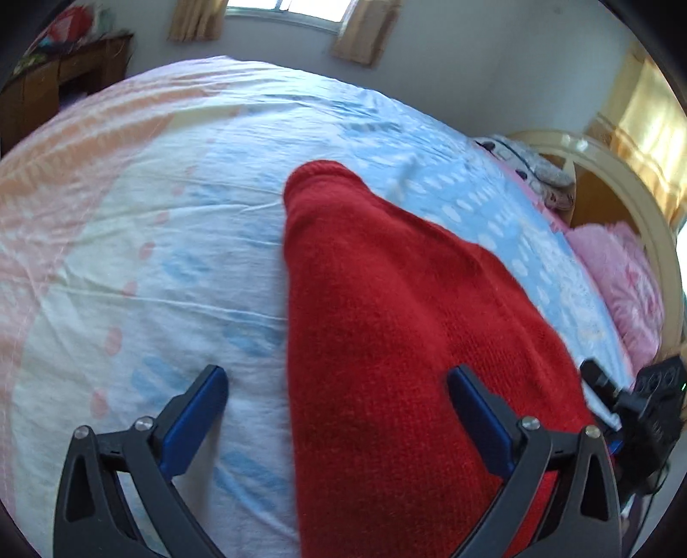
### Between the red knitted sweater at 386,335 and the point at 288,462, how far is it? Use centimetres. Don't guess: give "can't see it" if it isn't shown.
6.8cm

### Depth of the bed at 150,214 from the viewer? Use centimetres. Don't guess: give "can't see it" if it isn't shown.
14.1cm

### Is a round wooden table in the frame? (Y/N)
N

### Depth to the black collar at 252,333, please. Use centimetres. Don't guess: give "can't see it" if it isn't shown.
can't see it

